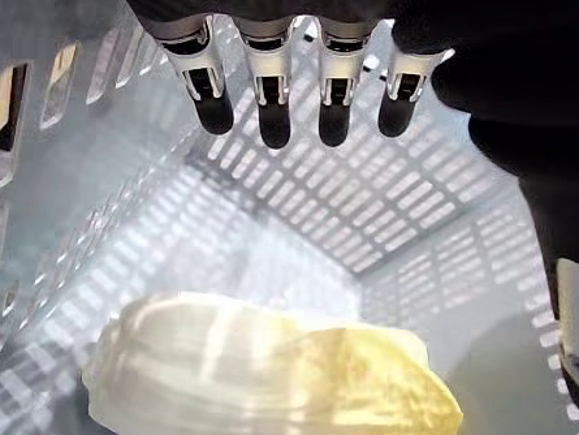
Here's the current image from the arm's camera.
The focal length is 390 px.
Estimate the distance from the camera to point (x=305, y=162).
Answer: Approx. 36.3cm
Please determine how far apart point (x=0, y=65) and point (x=211, y=94) are.
Answer: Approx. 7.8cm
Compute the depth of point (x=0, y=65) in camera coordinates.
Answer: Approx. 10.6cm
How far does the camera sit from point (x=379, y=155)?
Answer: Approx. 34.5cm
How far from the camera would you say point (x=423, y=177) is?
Answer: Approx. 34.4cm
Can you tell if point (x=349, y=236) is more than 60cm away from the camera?
Answer: No
In the actual world, point (x=349, y=236) is how far from point (x=332, y=215)?
Answer: Approx. 2.9cm
